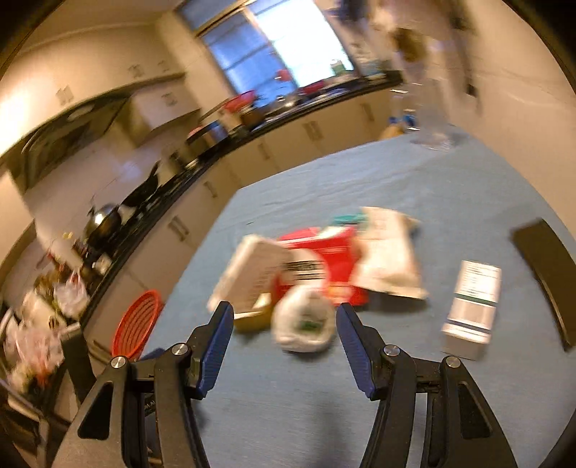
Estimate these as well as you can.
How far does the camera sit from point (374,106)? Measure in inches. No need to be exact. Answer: 43 in.
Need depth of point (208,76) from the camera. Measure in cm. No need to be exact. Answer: 155 cm.
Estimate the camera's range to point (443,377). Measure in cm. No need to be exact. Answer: 5 cm.
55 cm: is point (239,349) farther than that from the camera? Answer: Nope.
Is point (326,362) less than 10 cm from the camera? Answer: Nope.
